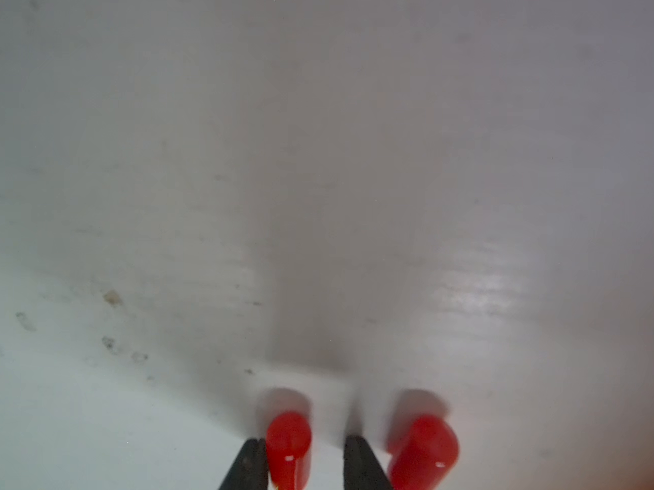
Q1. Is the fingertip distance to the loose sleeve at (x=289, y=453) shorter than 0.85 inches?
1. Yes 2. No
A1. 1. Yes

